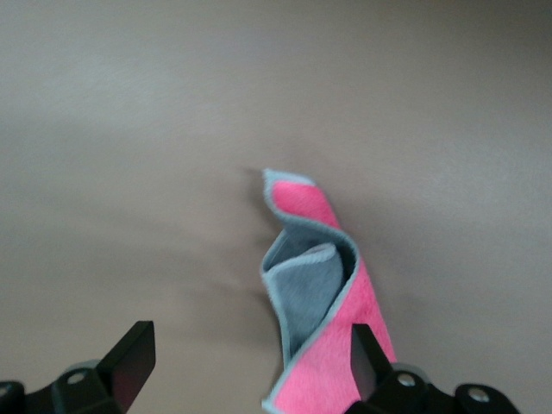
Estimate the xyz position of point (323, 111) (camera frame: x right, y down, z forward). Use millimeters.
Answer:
(29, -63, 217)

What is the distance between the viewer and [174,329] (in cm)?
23.5

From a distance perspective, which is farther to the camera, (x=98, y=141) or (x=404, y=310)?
(x=404, y=310)

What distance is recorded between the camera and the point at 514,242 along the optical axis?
0.762ft

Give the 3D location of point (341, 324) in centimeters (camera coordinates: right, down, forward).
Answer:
(4.1, 7.5, 21.5)

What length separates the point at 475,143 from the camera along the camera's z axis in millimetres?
222

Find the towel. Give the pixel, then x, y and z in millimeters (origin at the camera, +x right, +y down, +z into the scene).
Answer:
(324,319), at (30, 72, 215)

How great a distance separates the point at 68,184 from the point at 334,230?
6.91 inches

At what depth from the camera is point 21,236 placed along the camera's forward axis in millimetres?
222

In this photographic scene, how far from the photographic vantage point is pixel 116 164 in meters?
0.217

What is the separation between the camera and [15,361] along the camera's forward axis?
234 millimetres

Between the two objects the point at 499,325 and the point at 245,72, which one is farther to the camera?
the point at 499,325

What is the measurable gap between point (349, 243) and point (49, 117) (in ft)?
0.679

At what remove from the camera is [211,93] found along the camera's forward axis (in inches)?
8.41

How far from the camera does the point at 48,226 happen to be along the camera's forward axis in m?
0.221

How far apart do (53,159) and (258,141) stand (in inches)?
5.26

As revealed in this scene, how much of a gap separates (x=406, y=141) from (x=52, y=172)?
23.4 cm
